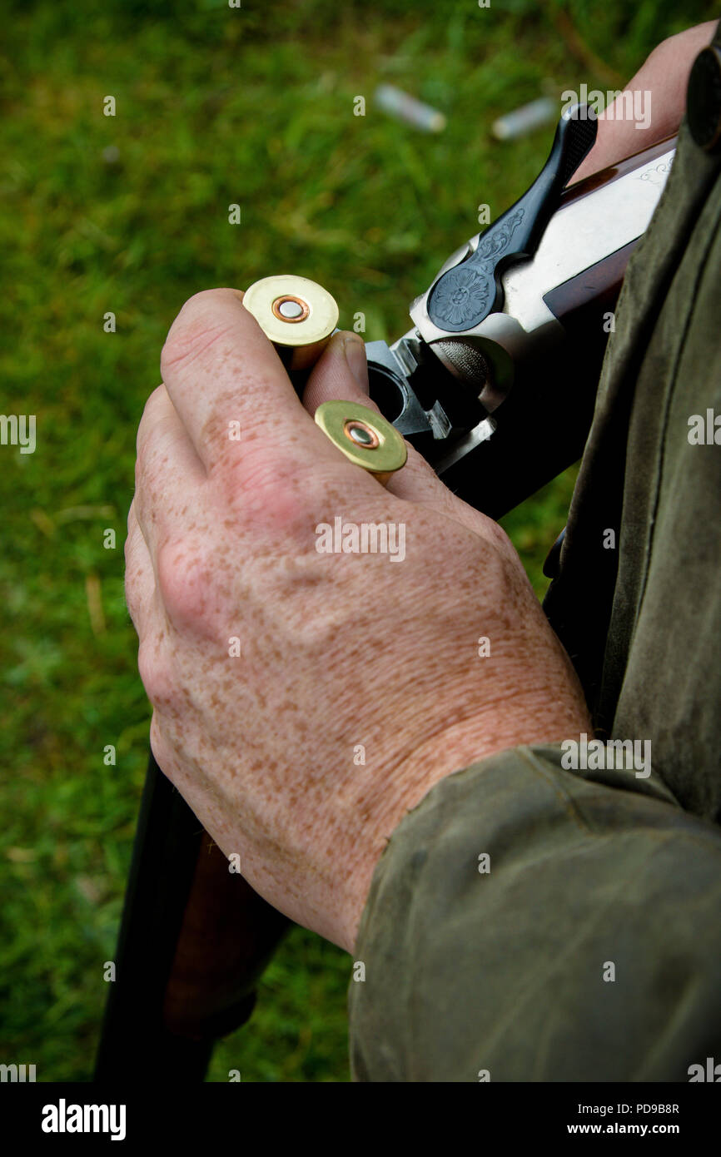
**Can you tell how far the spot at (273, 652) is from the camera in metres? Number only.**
0.49

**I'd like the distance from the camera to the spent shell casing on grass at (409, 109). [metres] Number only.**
1.26

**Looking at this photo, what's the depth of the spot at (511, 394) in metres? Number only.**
0.57

